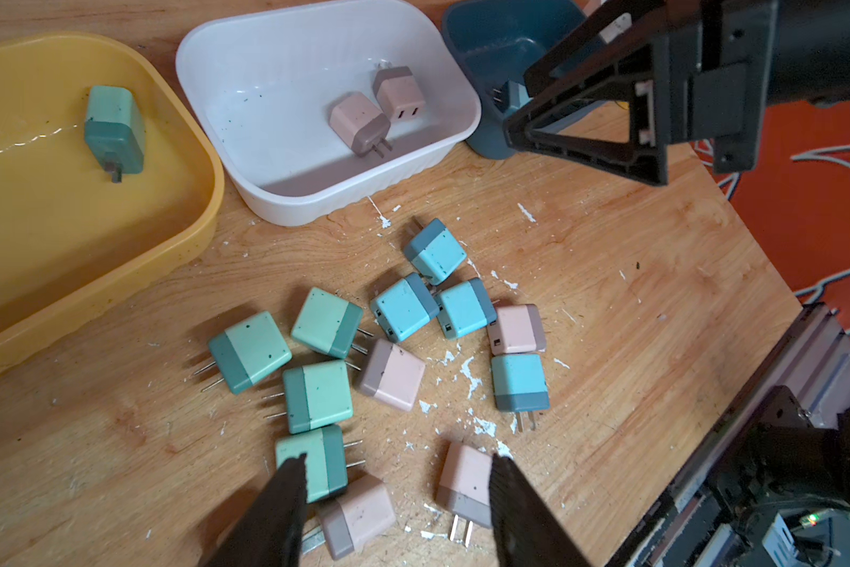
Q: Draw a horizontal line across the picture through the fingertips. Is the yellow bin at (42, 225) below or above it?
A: Above.
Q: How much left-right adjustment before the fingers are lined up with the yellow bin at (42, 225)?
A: Left 0.252 meters.
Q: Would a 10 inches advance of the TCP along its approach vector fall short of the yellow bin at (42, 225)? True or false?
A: False.
